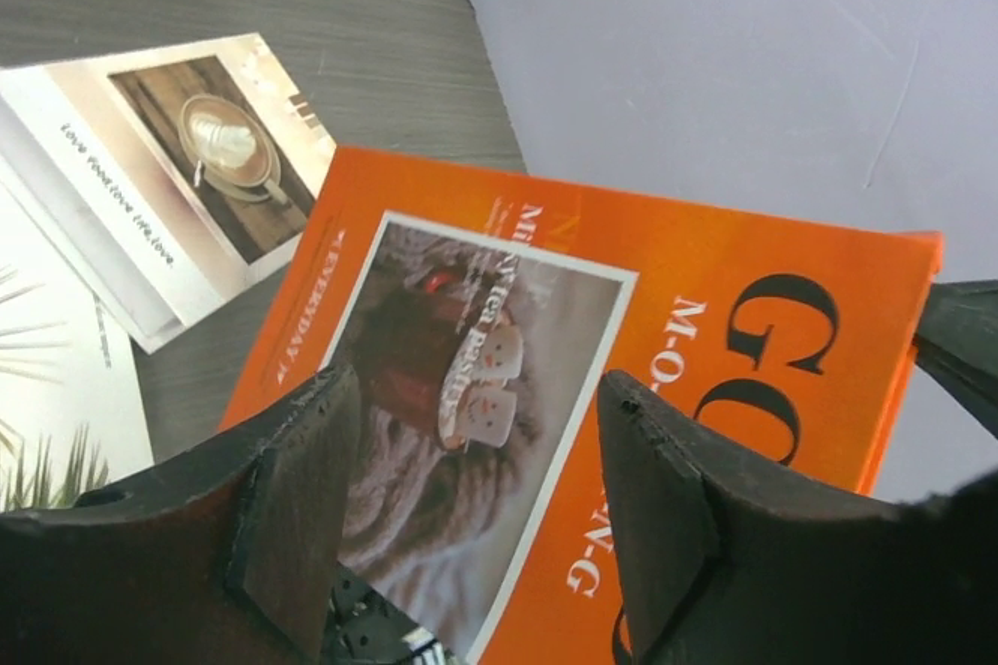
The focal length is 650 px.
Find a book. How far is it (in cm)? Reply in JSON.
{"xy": [156, 147], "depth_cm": 37.4}
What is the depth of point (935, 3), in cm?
48.8
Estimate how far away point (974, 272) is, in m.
0.502
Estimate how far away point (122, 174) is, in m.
0.348
